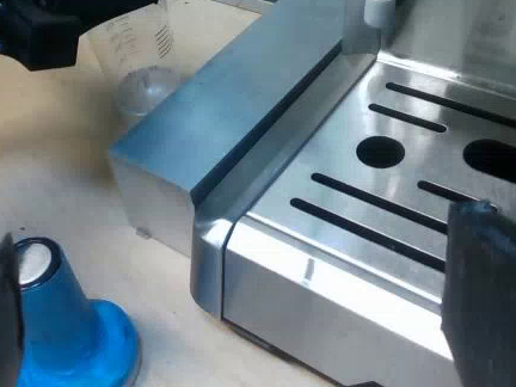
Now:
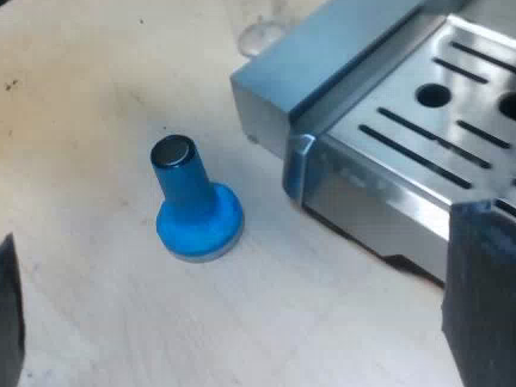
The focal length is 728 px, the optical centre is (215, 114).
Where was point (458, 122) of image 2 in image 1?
[420, 184]
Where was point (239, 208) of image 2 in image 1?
[133, 333]
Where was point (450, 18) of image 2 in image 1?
[380, 55]
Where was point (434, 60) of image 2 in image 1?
[372, 107]
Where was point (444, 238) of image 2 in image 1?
[438, 353]
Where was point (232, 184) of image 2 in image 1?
[118, 298]
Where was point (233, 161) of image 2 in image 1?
[119, 265]
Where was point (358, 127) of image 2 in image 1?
[290, 202]
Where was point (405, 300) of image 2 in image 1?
out of view
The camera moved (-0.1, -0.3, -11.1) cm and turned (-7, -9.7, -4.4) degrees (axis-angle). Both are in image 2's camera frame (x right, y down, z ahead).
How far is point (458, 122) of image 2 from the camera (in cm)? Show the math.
In image 1: (420, 184)
Lens distortion: small
With the camera's turn undone = (420, 184) rotated by (7, 9.7, 4.4) degrees = (556, 118)
Shift in x = 556 - 458 = 98 px
Pixels from centre = 556 - 215 = 341 px
Depth = (focal length * move right - pixels from centre * move ahead) / shift = (728 * (-0.1) - 341 * (-11.1)) / 98 = (-72.8 - (-3785.1)) / 98 = 3712.3 / 98 = 37.9 cm
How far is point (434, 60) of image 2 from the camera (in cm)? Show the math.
In image 1: (372, 107)
Lens distortion: small
With the camera's turn undone = (372, 107) rotated by (7, 9.7, 4.4) degrees = (513, 32)
Shift in x = 513 - 434 = 79 px
Pixels from centre = 513 - 215 = 298 px
Depth = (focal length * move right - pixels from centre * move ahead) / shift = (728 * (-0.1) - 298 * (-11.1)) / 79 = (-72.8 - (-3307.8)) / 79 = 3235 / 79 = 40.9 cm
